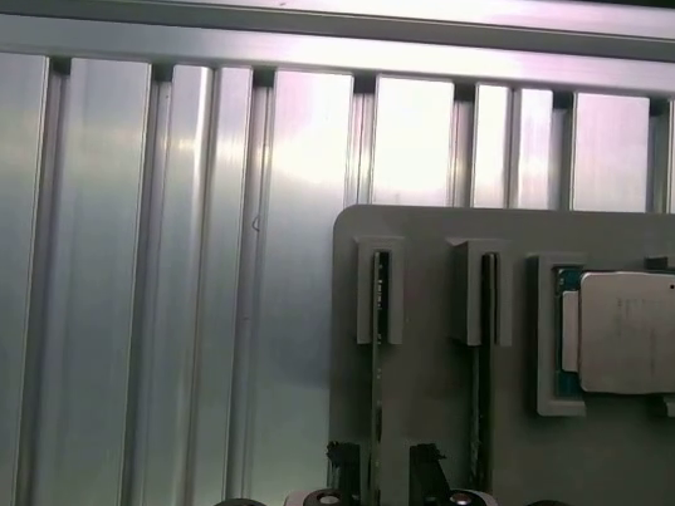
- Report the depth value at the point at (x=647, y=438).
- 17.8 cm
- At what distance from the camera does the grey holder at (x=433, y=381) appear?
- 18.1 cm
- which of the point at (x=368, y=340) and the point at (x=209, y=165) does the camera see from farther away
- the point at (x=209, y=165)
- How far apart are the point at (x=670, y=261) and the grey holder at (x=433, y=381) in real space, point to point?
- 9.6 cm
